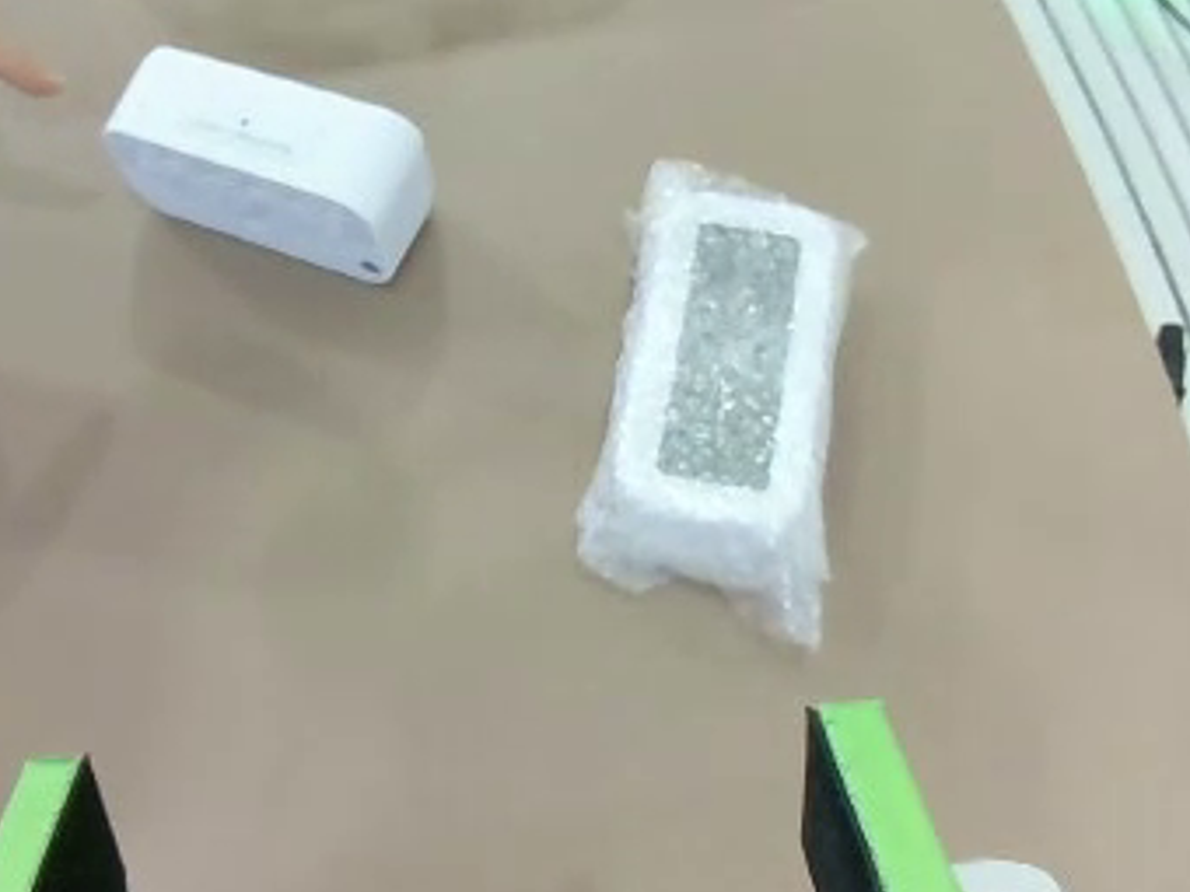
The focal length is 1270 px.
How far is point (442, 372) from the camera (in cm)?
53.2
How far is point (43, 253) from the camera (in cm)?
57.9
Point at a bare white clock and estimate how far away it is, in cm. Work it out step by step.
Pixel: (264, 162)
Opposite edges: (115, 109), (427, 213)
Size in pixels = sqrt((427 - 115)^2 + (213 - 109)^2) = 329 px
Physical size ≈ 14.1 cm
Distance = focal length * physical size / size in pixels = 1270 * 14.1 / 329 = 54.4 cm
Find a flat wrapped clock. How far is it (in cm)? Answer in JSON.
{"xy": [719, 372], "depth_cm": 45.8}
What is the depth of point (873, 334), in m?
0.52
